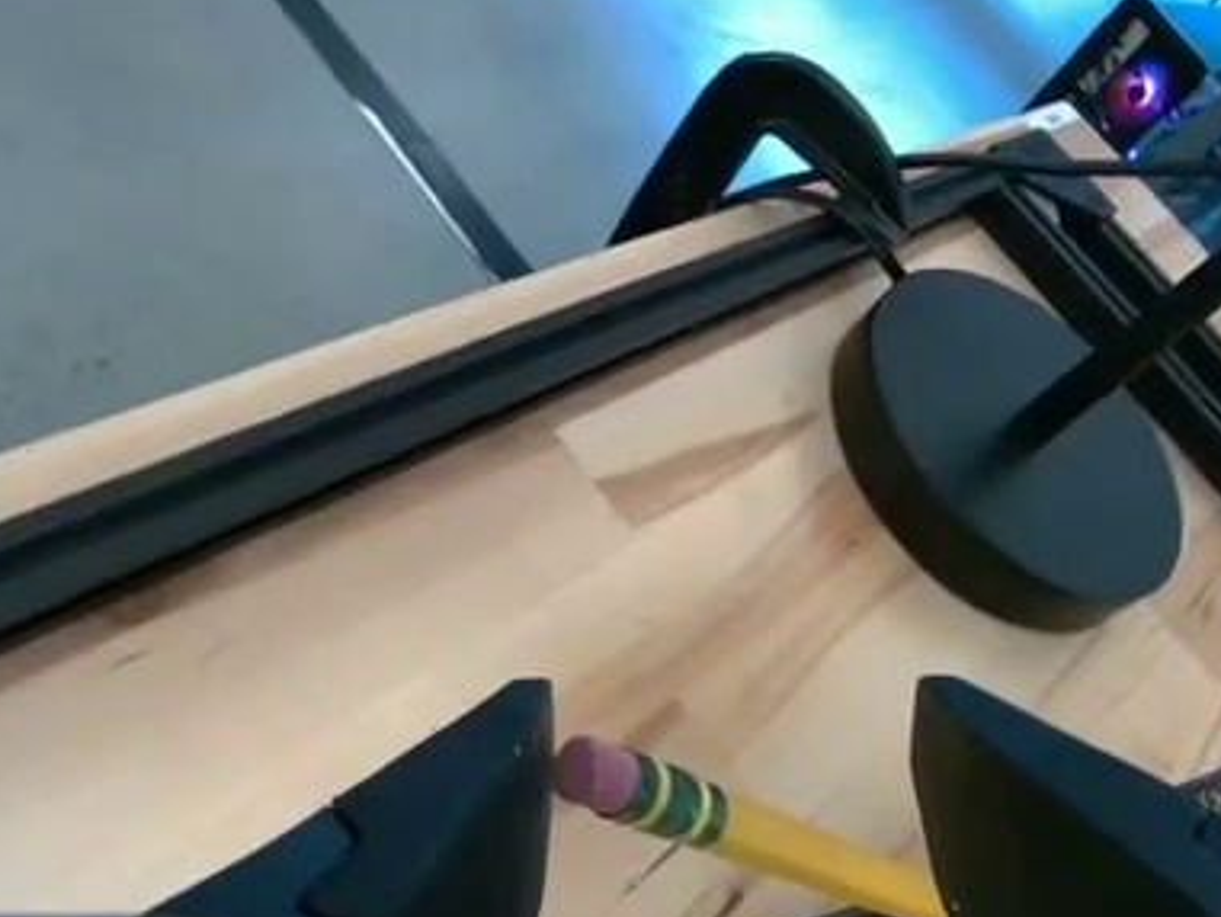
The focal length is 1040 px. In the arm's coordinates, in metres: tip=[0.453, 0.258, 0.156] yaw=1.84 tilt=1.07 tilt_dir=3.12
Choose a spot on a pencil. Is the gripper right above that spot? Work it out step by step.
Pencil: at (616, 780)
Going straight down, the gripper lands at: (693, 769)
Gap right in the picture ~ -0.011 m
Gap up in the picture ~ -0.005 m
Picture right, in the arm's axes = (cos(yaw), sin(yaw)) = (cos(1.84), sin(1.84)) = (-0.266, 0.964)
Picture up, in the arm's axes = (-sin(yaw), cos(yaw)) = (-0.964, -0.266)
Move = gap right * picture right + gap up * picture up = -0.011 * (-0.266, 0.964) + (-0.005) * (-0.964, -0.266) = (0.008, -0.009) m
Goal = tip + move = (0.453, 0.258) + (0.008, -0.009) = (0.461, 0.249) m
Length of the move = sqrt(0.008**2 + (-0.009)**2) = 0.012 m
Lined up (within 0.02 m)? 0.012 < 0.02, so yes
